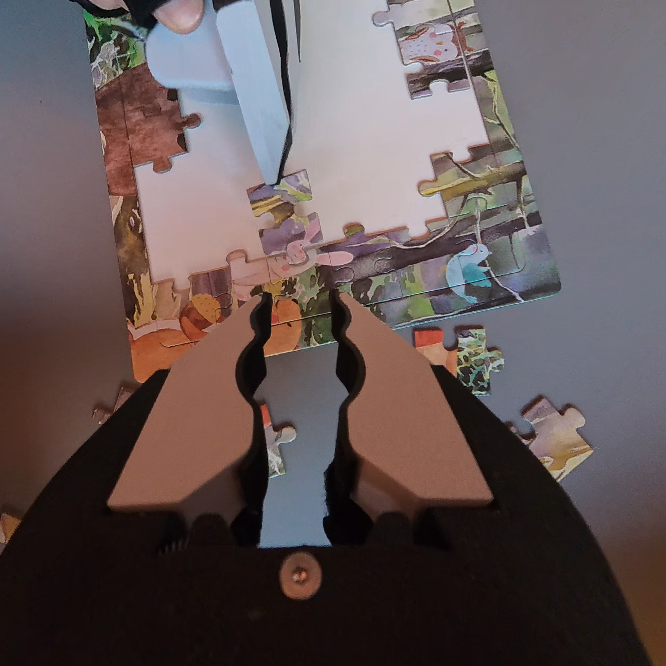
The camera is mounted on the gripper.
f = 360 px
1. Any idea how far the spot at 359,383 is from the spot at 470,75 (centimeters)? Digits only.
19.2
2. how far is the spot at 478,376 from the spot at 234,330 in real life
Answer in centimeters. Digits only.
12.3
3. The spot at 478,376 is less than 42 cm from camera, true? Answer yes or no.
Yes
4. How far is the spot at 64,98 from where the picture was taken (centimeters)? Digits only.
19.1
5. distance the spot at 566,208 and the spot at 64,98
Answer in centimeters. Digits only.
27.8
